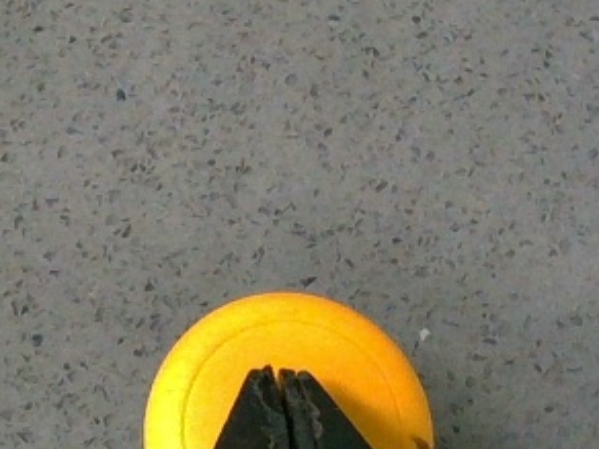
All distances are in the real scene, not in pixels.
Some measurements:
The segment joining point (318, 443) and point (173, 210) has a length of 4.9 inches.
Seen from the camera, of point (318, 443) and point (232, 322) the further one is point (232, 322).
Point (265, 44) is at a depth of 8.7 inches.
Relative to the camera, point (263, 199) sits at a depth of 8.0 inches.
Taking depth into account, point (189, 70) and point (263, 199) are 1.6 inches apart.
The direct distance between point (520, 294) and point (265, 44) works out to 3.6 inches.
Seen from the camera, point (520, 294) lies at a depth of 7.9 inches.
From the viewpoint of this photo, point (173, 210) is 7.9 inches away.
